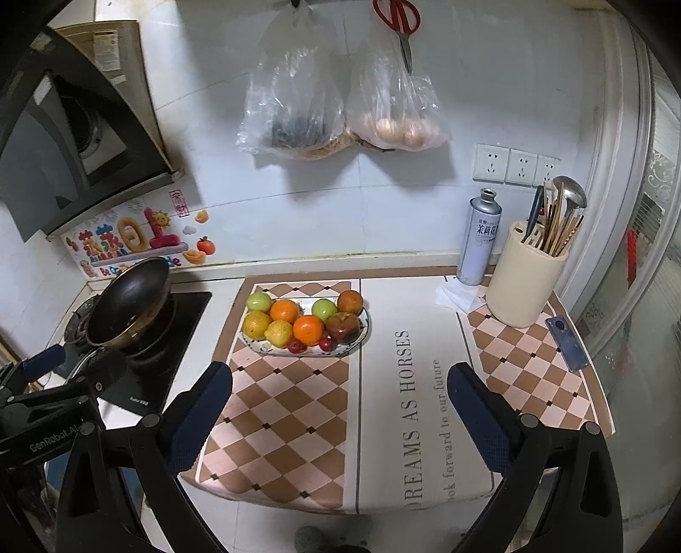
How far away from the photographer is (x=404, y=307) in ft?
1.939

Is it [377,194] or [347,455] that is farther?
[377,194]

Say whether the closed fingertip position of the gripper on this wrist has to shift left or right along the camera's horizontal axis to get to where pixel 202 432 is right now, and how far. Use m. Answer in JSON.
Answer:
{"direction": "left", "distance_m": 0.053}

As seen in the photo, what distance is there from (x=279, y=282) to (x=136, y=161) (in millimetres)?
491

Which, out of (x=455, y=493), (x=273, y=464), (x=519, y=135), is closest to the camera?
(x=455, y=493)

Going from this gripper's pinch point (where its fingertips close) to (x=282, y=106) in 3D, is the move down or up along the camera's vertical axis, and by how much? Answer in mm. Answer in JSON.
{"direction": "up", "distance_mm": 324}

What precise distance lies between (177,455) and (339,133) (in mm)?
492

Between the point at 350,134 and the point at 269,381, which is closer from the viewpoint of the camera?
the point at 350,134

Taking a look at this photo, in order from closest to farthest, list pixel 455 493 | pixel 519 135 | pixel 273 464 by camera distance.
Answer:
1. pixel 455 493
2. pixel 273 464
3. pixel 519 135

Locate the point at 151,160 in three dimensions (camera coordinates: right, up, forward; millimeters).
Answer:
(-395, 272, 399)

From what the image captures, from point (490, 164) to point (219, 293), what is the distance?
2.528 feet

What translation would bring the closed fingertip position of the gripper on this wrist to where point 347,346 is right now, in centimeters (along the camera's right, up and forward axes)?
(1.7, -7.7, 38.5)

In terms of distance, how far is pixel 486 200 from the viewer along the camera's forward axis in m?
0.481

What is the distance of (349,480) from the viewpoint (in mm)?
336

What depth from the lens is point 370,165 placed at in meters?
0.514

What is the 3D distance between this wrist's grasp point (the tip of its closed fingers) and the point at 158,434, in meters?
0.092

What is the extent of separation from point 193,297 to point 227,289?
0.113 meters

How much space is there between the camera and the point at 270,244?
671mm

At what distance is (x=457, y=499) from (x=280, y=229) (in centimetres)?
68.6

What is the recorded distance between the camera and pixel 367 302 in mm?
615

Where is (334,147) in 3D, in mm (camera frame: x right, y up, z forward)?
(-8, 270, 451)

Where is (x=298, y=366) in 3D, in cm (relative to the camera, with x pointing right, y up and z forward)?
(-8.1, -15.5, 50.6)

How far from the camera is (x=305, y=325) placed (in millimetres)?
506

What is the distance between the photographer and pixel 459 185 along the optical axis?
1.728 ft

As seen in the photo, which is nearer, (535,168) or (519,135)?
(519,135)

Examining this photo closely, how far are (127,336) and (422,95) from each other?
2.405 feet

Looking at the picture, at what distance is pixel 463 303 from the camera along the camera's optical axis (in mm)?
555
